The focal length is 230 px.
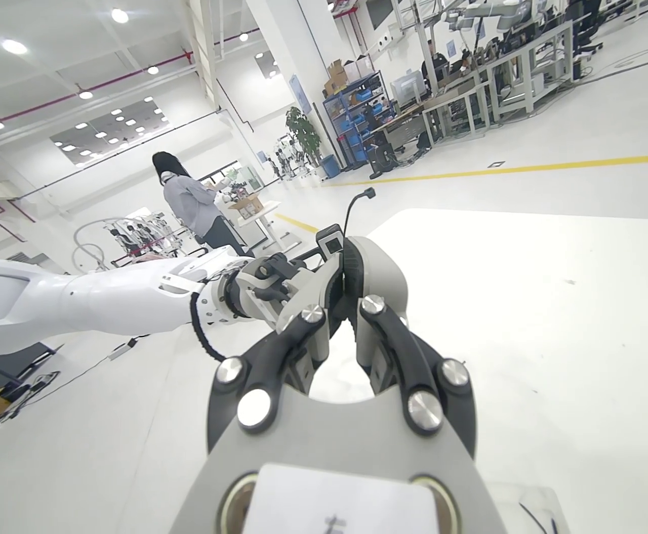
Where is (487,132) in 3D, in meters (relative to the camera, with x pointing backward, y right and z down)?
(-3.313, 2.115, -1.727)

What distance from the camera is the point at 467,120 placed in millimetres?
3609

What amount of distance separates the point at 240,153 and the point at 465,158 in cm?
553.9

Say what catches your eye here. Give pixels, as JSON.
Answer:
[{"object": "thin black plastic zip tie", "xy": [369, 193]}]

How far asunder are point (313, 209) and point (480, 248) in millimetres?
3676

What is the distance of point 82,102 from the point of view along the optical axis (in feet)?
15.06

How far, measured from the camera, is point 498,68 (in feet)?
10.59

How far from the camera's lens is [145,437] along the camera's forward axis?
1.43m

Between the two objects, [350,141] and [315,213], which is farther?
[350,141]

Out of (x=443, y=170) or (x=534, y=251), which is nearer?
(x=534, y=251)

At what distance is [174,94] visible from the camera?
539.1 centimetres

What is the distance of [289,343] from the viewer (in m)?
0.07

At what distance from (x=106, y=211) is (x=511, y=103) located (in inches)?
309.08

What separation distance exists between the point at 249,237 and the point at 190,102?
4.55 m

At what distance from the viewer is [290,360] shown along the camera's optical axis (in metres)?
0.07

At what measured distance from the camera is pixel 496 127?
328.8 cm

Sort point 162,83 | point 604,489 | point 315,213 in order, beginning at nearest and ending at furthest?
point 604,489 → point 315,213 → point 162,83

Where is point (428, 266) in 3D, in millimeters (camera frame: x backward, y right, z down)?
(-508, 192, 39)
